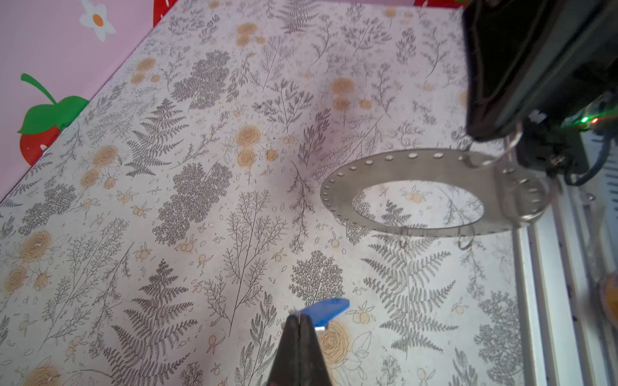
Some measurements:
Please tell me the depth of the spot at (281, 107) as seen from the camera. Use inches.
~14.4 in
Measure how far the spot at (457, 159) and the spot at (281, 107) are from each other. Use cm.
~31.1 cm
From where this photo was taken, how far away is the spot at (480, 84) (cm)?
~10.3 cm
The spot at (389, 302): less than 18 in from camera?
yep
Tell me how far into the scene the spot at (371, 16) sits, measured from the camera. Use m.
~0.449 m
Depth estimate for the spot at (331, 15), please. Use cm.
~46.4 cm
